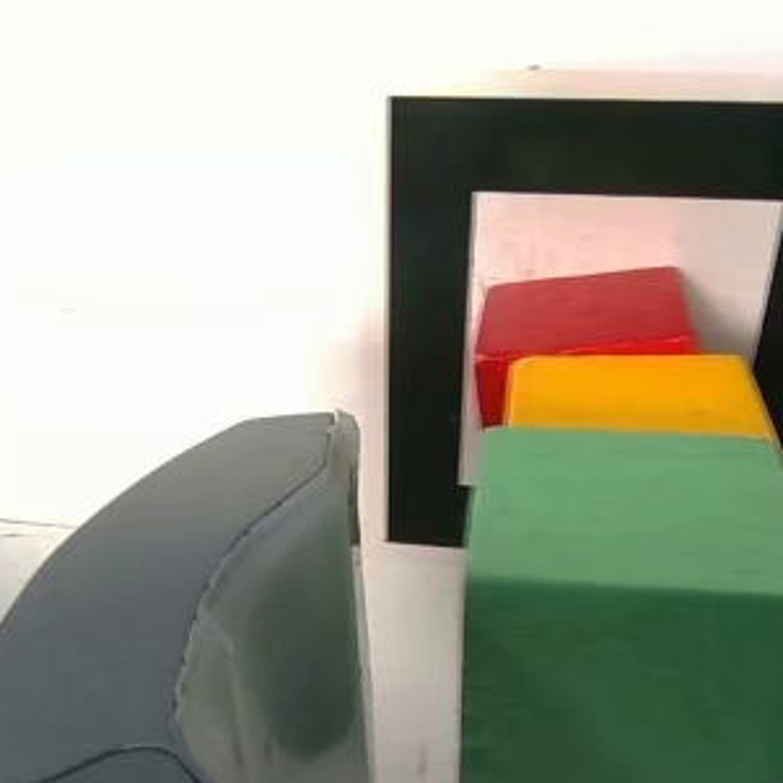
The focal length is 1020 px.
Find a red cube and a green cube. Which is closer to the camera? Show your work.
Red cube: at (633, 309), depth: about 19.4 cm
Green cube: at (610, 595), depth: about 11.3 cm
Comparison: 11.3 < 19.4
Closer to the camera: green cube
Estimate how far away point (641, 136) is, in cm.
19.7
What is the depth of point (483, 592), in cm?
11.7
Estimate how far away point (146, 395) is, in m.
0.247
